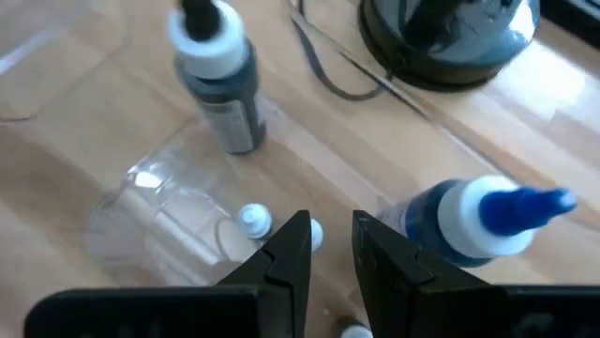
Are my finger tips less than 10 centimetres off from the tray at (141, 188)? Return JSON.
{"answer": false}
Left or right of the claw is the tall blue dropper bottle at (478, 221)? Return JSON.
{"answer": "right"}
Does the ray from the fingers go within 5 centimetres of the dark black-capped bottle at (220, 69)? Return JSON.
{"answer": false}
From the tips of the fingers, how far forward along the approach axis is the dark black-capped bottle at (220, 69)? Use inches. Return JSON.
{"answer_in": 1.3}
